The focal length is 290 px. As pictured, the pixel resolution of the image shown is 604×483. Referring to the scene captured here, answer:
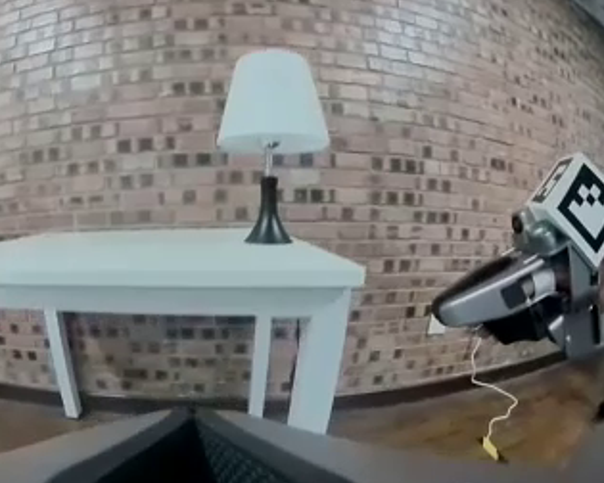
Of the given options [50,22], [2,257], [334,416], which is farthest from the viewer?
[334,416]

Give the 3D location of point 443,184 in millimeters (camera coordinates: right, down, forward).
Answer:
(564, -221, 1187)

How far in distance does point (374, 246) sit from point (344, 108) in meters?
0.495

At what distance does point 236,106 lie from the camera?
49.1cm

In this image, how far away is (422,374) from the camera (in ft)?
4.203

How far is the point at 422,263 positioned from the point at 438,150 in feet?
1.425

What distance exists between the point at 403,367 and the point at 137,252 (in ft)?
3.943

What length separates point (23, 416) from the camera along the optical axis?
0.654 meters

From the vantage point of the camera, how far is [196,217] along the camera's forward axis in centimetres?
90.3

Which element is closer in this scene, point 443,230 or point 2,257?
point 2,257

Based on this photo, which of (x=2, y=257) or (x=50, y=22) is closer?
(x=2, y=257)

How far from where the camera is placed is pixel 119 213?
0.819m

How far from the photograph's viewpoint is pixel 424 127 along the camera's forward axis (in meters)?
1.134

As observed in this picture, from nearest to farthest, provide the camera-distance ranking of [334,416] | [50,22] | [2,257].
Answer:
[2,257], [50,22], [334,416]

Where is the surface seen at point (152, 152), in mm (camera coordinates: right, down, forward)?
(-463, -305, 835)

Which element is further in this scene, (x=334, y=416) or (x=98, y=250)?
(x=334, y=416)

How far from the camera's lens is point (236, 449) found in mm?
73

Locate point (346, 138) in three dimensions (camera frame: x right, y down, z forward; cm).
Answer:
(16.2, -35.2, 103.6)

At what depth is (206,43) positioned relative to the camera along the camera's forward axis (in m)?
0.852

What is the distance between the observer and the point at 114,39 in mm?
746

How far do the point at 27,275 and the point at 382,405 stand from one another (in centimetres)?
139.1

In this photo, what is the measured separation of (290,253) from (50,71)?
41.26 inches

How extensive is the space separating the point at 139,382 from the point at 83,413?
0.980 feet
